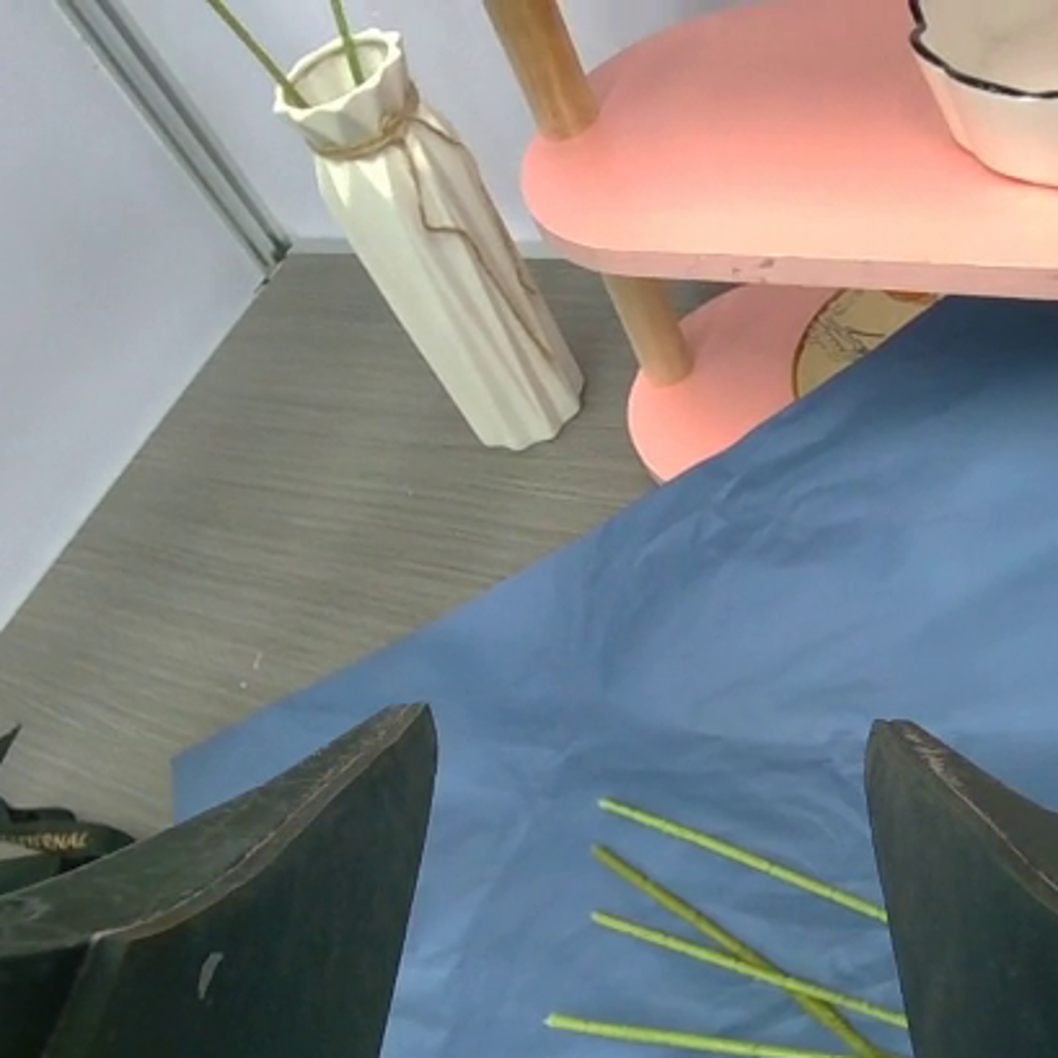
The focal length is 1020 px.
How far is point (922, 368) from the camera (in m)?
0.49
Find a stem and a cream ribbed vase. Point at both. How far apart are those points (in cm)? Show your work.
Stem: at (288, 89), depth ≈ 49.2 cm
Cream ribbed vase: at (404, 192), depth ≈ 50.5 cm
Gap in the image plane ≈ 7.1 cm
Depth gap = 50.5 - 49.2 = 1.3 cm
Straight-line distance = sqrt(gap in the image plane^2 + depth gap^2) = sqrt(7.1^2 + 1.3^2) = 7.2 cm
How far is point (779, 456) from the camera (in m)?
0.52
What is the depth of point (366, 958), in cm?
11.9
